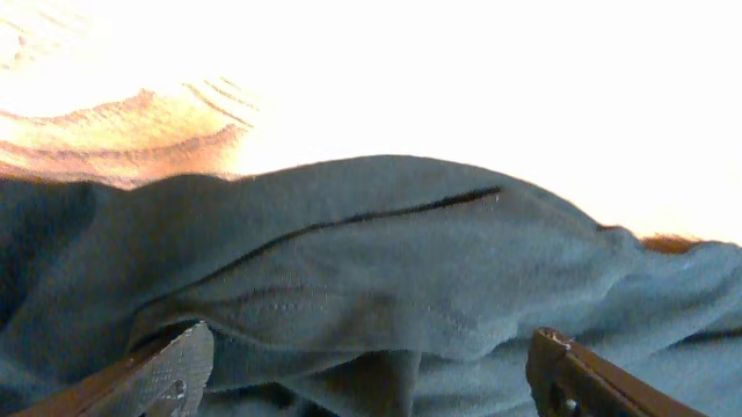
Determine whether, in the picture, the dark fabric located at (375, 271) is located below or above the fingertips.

Above.

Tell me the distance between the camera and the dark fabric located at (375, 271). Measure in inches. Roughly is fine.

5 inches.

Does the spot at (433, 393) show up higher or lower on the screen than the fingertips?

Lower.

